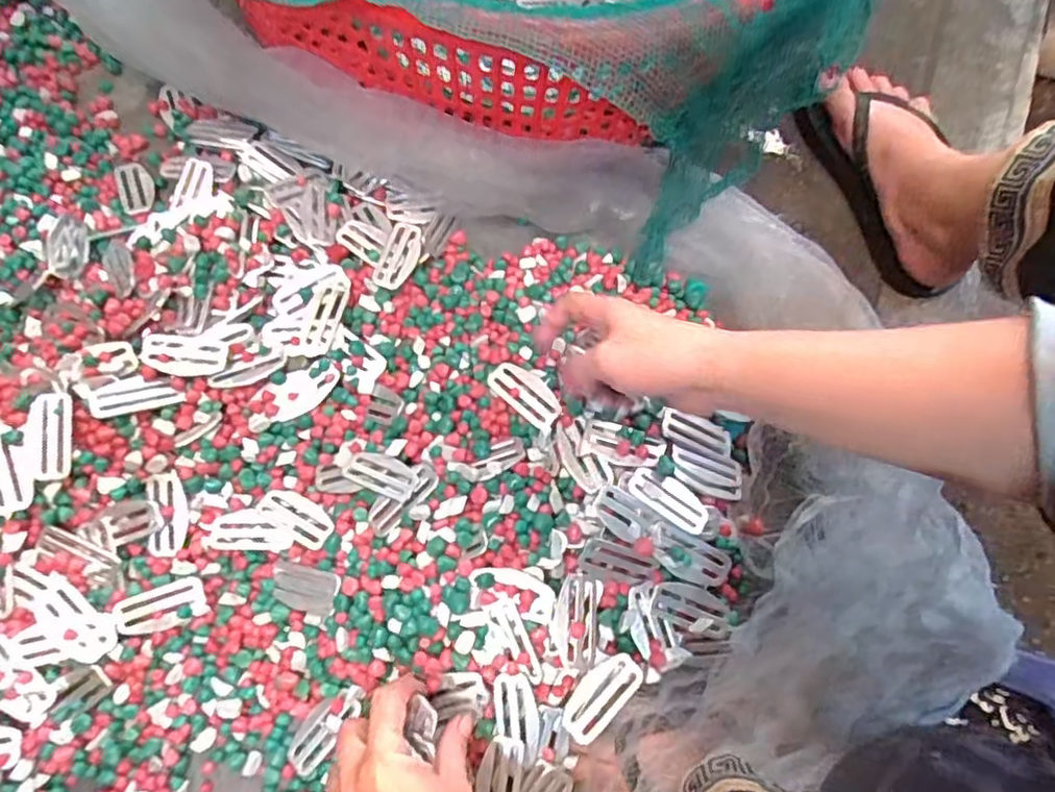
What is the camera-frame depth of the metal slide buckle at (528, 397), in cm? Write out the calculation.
Edge pixels: (494, 369), (557, 419)
Real span across the view: about 5.9 cm
Span in pixels = sqrt((557 - 494)^2 + (419 - 369)^2) = 80 px
Focal length: about 660 px
Depth = focal length * real span / span in pixels = 660 * 5.9 / 80 = 48.7 cm
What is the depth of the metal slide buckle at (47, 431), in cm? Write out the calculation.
Edge pixels: (48, 393), (47, 481)
Real span across the view: about 6.1 cm
Span in pixels = sqrt((48 - 47)^2 + (481 - 393)^2) = 88 px
Depth = focal length * real span / span in pixels = 660 * 6.1 / 88 = 45.7 cm
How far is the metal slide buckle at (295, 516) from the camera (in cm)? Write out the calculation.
Edge pixels: (270, 491), (325, 542)
Real span across the view: about 5.5 cm
Span in pixels = sqrt((325 - 270)^2 + (542 - 491)^2) = 75 px
Depth = focal length * real span / span in pixels = 660 * 5.5 / 75 = 48.4 cm
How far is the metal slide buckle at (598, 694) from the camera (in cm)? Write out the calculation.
Edge pixels: (632, 658), (568, 734)
Real span across the view: about 6.5 cm
Span in pixels = sqrt((632 - 568)^2 + (734 - 658)^2) = 99 px
Depth = focal length * real span / span in pixels = 660 * 6.5 / 99 = 43.3 cm
